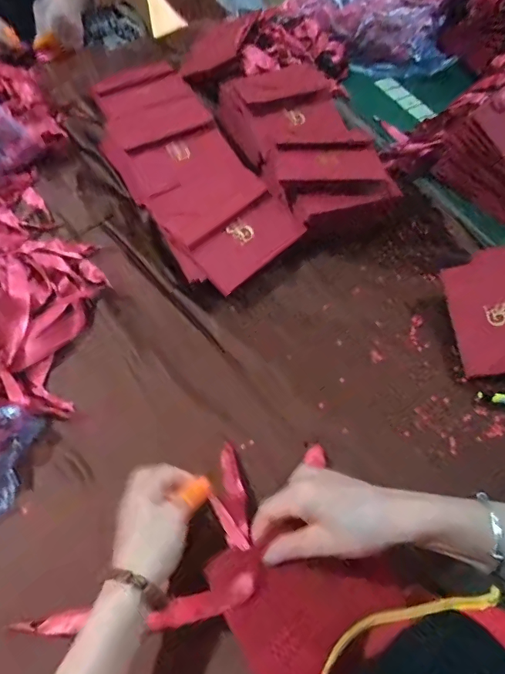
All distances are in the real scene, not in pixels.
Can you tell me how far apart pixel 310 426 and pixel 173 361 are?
0.176 metres

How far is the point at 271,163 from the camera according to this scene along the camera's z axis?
2.109 ft

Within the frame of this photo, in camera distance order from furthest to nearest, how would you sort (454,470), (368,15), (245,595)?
1. (368,15)
2. (454,470)
3. (245,595)

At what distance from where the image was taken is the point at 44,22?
0.797 meters

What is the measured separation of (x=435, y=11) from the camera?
0.804 metres

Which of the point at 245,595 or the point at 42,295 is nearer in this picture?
the point at 245,595

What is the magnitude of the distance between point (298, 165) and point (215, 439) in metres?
0.392

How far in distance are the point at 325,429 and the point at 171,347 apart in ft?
0.672

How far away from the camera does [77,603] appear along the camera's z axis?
407 millimetres

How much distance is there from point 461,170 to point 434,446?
399 millimetres

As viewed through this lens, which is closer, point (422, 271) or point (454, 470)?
point (454, 470)

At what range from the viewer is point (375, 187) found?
22.42 inches

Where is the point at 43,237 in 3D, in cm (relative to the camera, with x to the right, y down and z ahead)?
(-28.6, -13.7, 62.1)

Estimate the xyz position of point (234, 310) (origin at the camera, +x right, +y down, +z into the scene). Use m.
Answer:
(-0.022, -0.034, 0.569)

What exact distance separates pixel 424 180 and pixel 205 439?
0.491 meters

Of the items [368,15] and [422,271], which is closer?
[422,271]

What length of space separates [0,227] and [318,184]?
0.424 metres

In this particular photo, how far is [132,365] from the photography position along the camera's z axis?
0.526m

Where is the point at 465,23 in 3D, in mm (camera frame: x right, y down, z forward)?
(412, -606, 842)

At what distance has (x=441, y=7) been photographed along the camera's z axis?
820 mm

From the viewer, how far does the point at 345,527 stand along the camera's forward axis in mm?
338

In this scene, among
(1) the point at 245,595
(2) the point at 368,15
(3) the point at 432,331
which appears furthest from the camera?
(2) the point at 368,15

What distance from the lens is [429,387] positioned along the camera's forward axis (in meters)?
0.513
